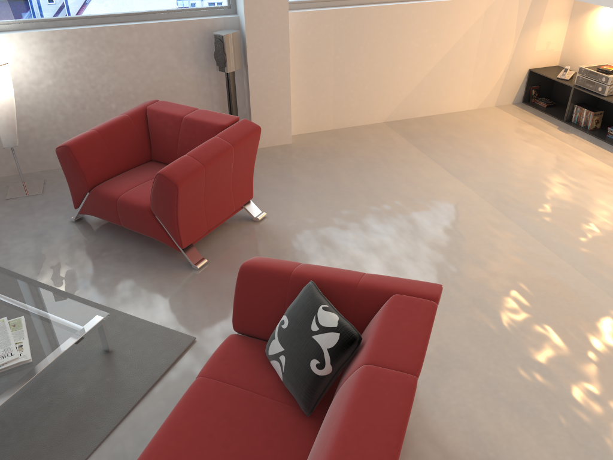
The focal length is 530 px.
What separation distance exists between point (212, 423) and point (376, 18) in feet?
14.2

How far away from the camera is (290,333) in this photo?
2.20 m

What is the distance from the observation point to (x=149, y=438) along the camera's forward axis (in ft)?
8.08

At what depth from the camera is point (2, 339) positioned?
256 cm

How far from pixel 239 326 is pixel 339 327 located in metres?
0.62

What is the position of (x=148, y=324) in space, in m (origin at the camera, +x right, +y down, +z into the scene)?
(-0.92, 0.55, 3.10)

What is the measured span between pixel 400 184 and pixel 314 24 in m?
1.77

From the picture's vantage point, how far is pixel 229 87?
4.84m

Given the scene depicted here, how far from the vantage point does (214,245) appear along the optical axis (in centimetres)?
381

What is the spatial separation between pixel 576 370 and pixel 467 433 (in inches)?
30.5

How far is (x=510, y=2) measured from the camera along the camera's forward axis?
5579 mm

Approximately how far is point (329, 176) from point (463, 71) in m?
2.27

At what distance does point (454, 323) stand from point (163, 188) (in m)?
1.93

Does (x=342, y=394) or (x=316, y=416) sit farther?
(x=316, y=416)

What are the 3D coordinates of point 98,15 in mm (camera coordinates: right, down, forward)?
(-1753, -1808, 4473)

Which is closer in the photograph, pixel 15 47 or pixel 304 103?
pixel 15 47

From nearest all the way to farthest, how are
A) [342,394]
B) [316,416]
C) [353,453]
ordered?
[353,453] → [342,394] → [316,416]

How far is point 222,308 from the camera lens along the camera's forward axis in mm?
3225

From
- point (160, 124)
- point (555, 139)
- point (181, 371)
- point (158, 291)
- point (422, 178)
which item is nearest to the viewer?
point (181, 371)

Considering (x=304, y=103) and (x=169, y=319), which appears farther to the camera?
(x=304, y=103)

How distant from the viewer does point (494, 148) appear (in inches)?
205

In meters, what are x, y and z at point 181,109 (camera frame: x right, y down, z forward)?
(-0.96, -0.92, 4.07)

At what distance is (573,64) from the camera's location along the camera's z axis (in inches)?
236
